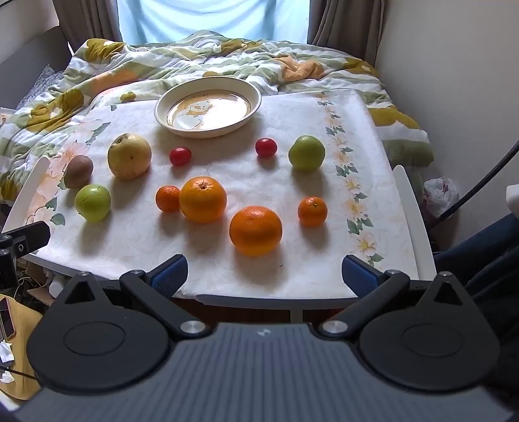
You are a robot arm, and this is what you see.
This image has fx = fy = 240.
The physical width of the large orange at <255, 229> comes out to 56 millimetres.
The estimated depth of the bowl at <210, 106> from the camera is 430 millimetres.
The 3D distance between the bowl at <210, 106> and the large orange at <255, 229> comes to 294 millimetres.
